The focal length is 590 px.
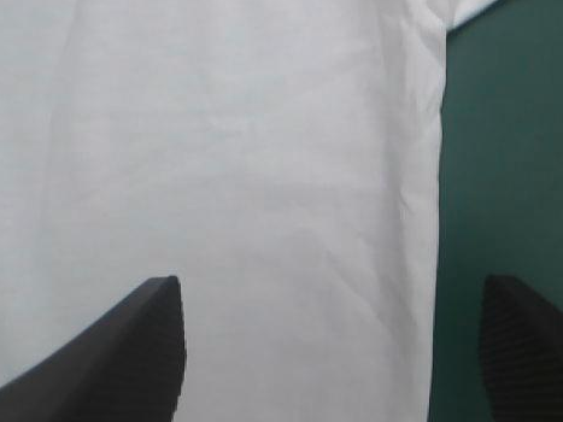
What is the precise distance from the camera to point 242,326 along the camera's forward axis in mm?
221

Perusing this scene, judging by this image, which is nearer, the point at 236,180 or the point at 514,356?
the point at 514,356

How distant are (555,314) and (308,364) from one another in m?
0.131

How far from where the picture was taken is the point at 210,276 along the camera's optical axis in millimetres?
223

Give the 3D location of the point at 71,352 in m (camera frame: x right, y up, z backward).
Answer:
(-0.031, -0.021, -0.093)

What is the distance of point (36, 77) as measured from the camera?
0.235m

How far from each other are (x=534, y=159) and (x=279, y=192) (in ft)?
0.302

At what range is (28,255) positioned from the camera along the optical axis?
9.51 inches

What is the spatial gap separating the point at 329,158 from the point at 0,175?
0.127 meters

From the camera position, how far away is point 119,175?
23.6cm

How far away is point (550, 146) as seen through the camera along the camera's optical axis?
205 millimetres

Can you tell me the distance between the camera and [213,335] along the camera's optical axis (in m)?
0.222

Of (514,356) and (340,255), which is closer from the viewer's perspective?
(514,356)

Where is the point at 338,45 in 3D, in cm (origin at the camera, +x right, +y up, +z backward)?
(2.1, 6.1, -21.5)

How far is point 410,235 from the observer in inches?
8.42

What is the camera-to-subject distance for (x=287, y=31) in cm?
21.9

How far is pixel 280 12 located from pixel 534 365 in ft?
0.542

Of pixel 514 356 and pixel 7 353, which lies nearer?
pixel 514 356

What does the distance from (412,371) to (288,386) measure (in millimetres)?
44

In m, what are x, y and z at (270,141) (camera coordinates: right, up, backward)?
(-0.004, 0.025, -0.217)

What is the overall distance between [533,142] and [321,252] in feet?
0.281
